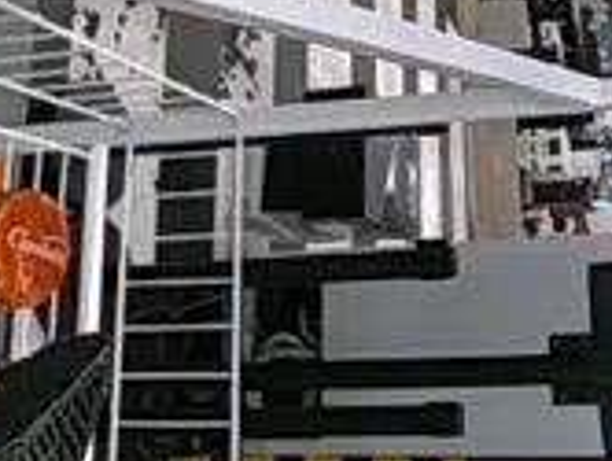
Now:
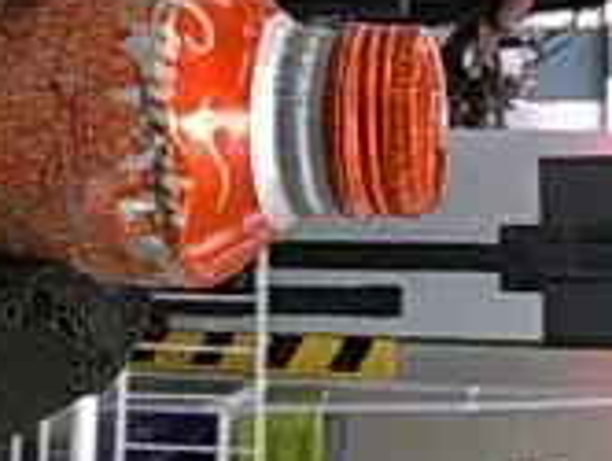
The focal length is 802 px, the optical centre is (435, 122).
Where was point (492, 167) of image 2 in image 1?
[539, 276]
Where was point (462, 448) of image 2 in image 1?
out of view
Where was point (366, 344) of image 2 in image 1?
out of view
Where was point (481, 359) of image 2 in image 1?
out of view
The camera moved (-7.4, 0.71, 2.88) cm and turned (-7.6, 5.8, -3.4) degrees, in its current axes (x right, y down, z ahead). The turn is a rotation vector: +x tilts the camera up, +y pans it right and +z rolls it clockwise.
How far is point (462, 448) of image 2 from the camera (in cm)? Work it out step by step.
In image 1: out of view, so can't triangulate
Estimated depth ≈ 199.7 cm
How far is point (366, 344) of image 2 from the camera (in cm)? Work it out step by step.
In image 1: out of view, so can't triangulate
Estimated depth ≈ 204.0 cm
